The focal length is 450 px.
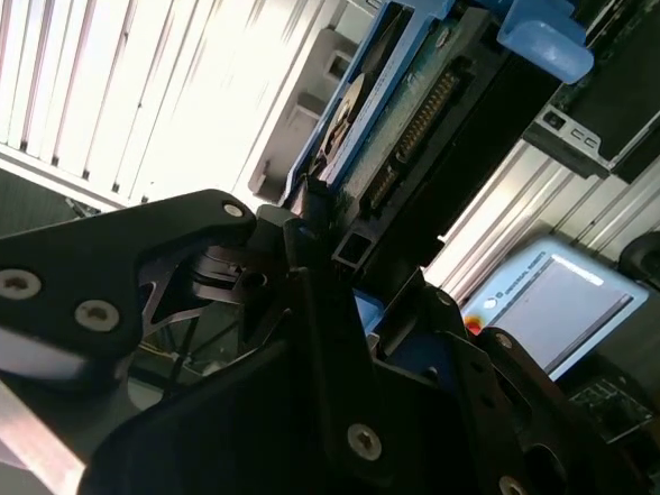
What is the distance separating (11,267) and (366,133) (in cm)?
9.8

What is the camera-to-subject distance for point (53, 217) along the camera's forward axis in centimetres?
155.1

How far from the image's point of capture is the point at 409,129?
108mm

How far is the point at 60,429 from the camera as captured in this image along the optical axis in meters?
0.060

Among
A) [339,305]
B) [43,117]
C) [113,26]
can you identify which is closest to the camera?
[339,305]

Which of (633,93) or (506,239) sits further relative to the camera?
(506,239)

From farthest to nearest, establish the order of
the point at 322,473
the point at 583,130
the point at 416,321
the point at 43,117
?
the point at 43,117, the point at 583,130, the point at 416,321, the point at 322,473

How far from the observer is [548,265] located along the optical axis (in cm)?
61.8

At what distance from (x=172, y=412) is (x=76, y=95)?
0.582 meters

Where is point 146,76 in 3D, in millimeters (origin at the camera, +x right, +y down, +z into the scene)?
(-215, -200, 516)

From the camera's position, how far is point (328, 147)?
0.572 feet

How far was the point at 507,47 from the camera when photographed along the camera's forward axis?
95mm

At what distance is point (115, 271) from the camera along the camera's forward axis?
76 millimetres

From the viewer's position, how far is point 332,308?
0.291ft

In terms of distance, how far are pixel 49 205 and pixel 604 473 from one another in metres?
1.784

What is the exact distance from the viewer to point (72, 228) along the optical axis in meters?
0.079

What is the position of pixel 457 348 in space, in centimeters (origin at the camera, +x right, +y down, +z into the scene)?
(2.8, 2.3, 10.0)

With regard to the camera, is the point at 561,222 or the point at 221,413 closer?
the point at 221,413

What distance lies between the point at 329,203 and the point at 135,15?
469 millimetres

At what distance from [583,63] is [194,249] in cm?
8.9

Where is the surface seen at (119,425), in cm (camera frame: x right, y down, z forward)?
(-2.9, 2.4, 5.9)

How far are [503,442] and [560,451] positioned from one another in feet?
0.083

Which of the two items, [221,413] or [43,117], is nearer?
[221,413]
